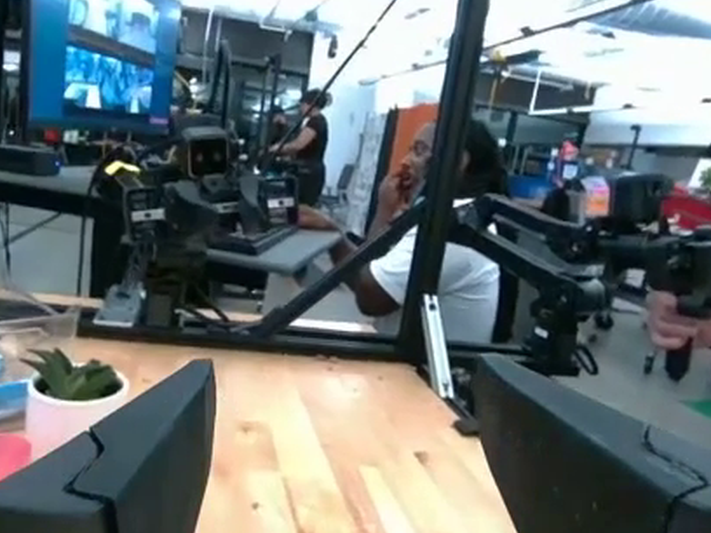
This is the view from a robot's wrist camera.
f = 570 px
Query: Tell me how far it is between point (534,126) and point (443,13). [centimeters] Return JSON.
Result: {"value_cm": 135.7}
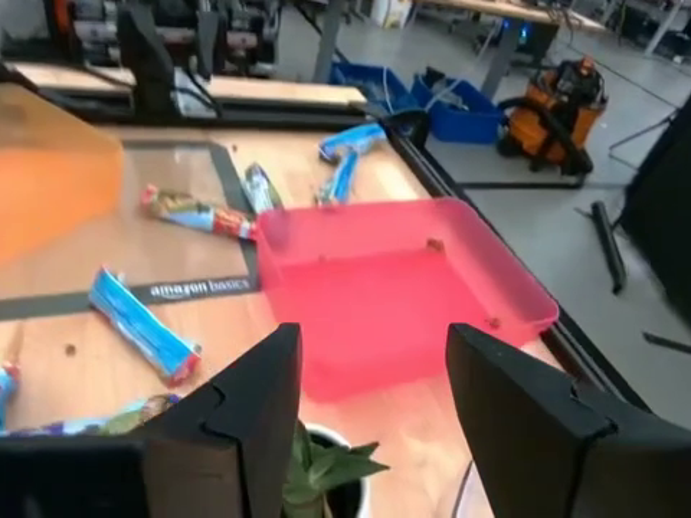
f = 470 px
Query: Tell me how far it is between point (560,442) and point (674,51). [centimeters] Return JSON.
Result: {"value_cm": 706.6}
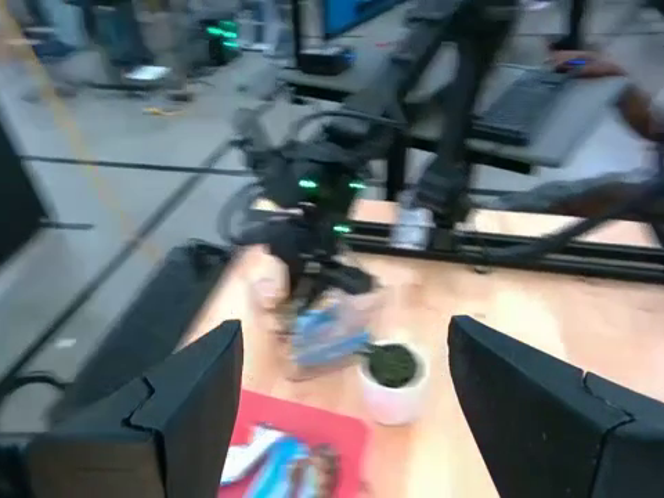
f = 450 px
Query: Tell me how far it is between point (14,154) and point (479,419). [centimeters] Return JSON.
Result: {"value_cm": 276.1}
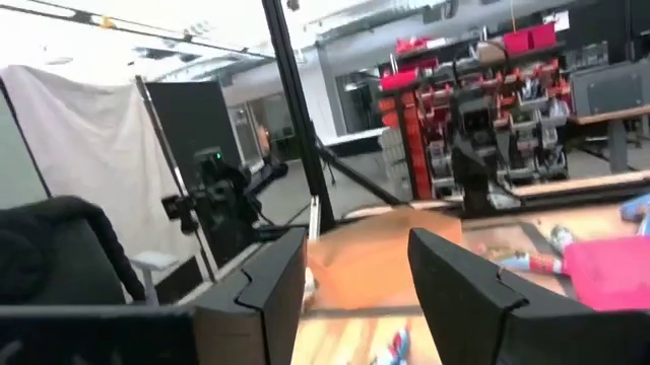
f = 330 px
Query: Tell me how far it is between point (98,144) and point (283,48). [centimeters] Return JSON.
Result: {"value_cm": 187.3}
